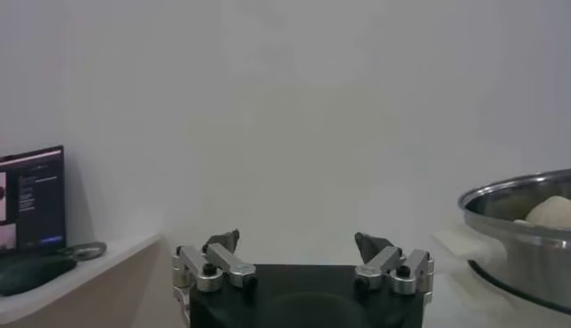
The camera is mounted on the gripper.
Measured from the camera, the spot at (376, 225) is 0.667 m away.
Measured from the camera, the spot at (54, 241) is 0.690 m away.
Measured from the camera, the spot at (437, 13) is 0.629 m away.
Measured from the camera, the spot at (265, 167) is 0.689 m away.
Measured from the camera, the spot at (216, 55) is 0.688 m away.
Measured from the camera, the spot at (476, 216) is 0.322 m away.
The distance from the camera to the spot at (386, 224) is 0.665 m.
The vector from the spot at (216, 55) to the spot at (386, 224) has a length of 0.555 m.
